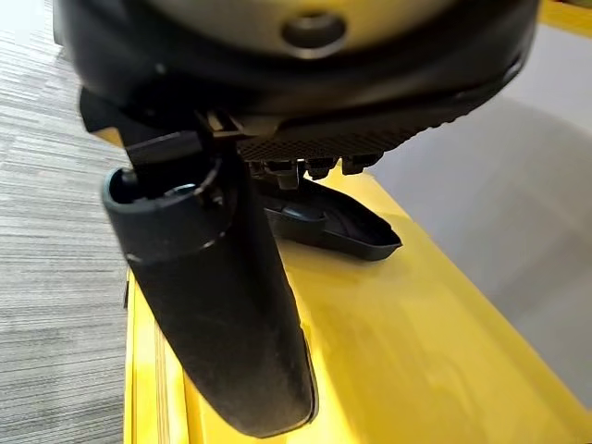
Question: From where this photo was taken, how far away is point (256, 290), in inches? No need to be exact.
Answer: 3 in

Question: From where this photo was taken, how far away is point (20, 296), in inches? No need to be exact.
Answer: 29 in

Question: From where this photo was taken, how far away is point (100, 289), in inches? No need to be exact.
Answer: 33 in

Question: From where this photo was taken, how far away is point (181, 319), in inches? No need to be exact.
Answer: 3 in

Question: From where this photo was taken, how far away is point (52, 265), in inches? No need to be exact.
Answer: 33 in

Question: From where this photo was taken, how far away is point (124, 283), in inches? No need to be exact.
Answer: 35 in

